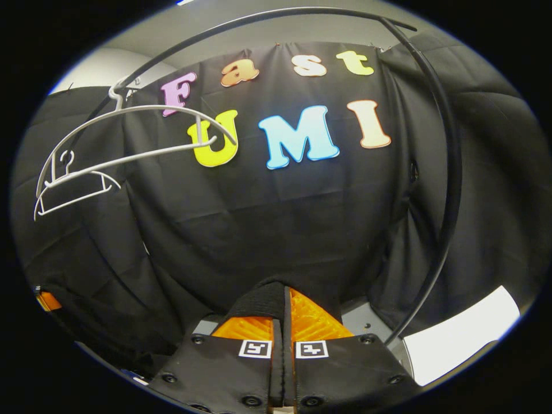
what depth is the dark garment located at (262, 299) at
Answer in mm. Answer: Looks like 113 millimetres.
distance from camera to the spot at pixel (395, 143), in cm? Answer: 75.9 centimetres, roughly.
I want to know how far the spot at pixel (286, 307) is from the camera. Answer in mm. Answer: That's 103 millimetres.
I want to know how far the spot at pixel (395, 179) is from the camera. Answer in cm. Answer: 80.2 centimetres or so.
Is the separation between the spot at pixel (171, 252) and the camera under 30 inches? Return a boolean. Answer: false
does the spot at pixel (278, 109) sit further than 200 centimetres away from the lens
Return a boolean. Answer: false
